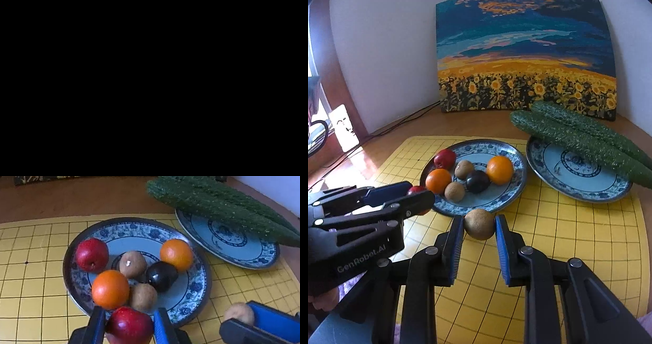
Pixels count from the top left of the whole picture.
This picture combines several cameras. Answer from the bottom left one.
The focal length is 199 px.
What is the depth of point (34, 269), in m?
0.195
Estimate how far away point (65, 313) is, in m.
0.166
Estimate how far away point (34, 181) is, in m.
0.336
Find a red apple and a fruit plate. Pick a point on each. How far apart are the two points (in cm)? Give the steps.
Red apple: at (129, 329), depth ≈ 11.1 cm
Fruit plate: at (192, 299), depth ≈ 17.9 cm
Difference in the image plane ≈ 6.1 cm
Depth difference = 17.9 - 11.1 = 6.8 cm
Distance = √(difference in the image plane² + depth difference²) = √(6.1² + 6.8²) = 9.1 cm
